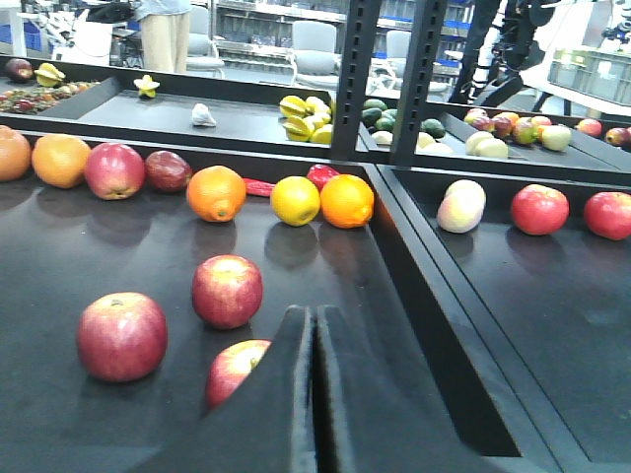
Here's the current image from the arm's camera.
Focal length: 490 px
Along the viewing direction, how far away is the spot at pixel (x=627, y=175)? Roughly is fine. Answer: The range from the camera to the spot at pixel (x=627, y=175) is 115 cm.
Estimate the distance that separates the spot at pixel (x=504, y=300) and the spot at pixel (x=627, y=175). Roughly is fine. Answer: The direct distance between the spot at pixel (x=504, y=300) and the spot at pixel (x=627, y=175) works out to 69 cm.
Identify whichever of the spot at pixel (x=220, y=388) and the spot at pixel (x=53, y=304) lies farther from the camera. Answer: Of the spot at pixel (x=220, y=388) and the spot at pixel (x=53, y=304), the more distant from the viewpoint is the spot at pixel (x=53, y=304).
